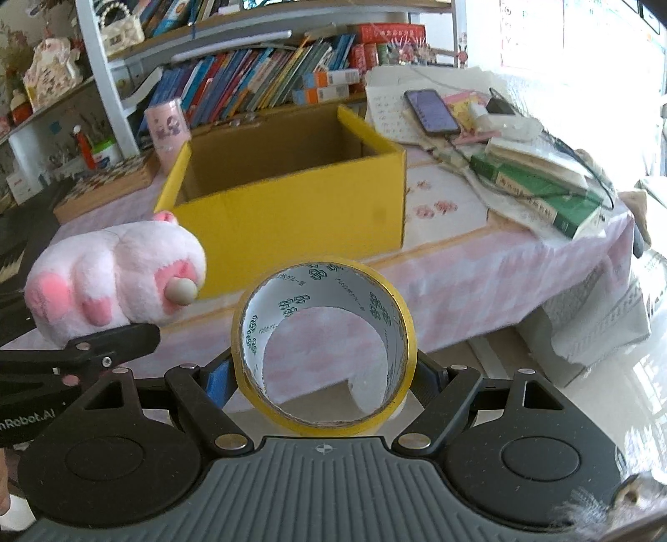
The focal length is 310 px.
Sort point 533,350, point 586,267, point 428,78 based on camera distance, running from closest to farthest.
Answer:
point 586,267 < point 428,78 < point 533,350

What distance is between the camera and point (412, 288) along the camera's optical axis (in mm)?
320

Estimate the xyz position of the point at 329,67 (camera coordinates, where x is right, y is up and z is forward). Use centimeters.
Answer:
(2.2, 57.0, 71.3)

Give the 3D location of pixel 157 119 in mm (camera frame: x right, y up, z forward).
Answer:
(-337, 323, 518)

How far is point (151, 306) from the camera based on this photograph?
128 millimetres

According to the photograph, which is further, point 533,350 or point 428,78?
point 533,350

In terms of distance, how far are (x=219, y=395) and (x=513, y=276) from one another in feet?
1.275

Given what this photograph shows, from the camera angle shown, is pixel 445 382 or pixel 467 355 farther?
pixel 467 355

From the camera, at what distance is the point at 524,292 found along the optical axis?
1.293 ft

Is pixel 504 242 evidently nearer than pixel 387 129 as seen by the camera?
Yes

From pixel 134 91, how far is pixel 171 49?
21.1 cm

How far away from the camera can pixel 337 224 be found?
0.984 ft

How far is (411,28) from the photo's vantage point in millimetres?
676

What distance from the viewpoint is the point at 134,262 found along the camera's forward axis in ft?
0.407

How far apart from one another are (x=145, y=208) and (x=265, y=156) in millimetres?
270

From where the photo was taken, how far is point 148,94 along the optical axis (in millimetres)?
636

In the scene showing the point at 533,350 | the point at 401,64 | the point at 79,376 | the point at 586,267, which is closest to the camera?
the point at 79,376

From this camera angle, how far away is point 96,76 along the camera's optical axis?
481 mm

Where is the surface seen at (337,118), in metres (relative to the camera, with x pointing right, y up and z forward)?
(0.024, 0.236, 0.423)

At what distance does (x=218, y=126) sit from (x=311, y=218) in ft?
1.670

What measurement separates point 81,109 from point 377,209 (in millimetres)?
1086

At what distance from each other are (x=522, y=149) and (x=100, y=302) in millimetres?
538

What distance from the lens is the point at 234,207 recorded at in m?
0.260
